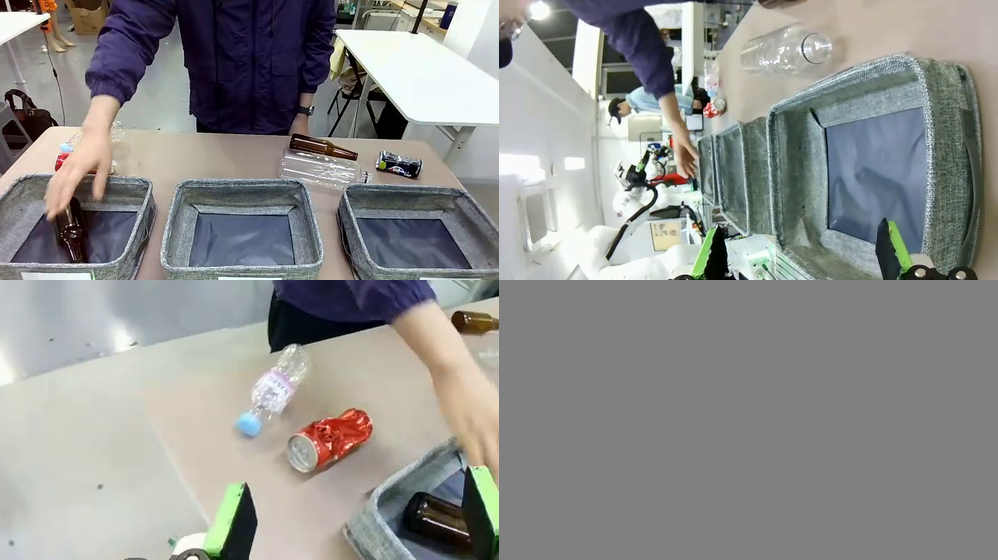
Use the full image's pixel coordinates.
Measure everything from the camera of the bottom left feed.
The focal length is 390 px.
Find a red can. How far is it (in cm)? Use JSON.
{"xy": [328, 439], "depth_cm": 50.7}
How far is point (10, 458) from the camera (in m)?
1.24
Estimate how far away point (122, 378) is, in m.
1.74
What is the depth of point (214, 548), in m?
0.10
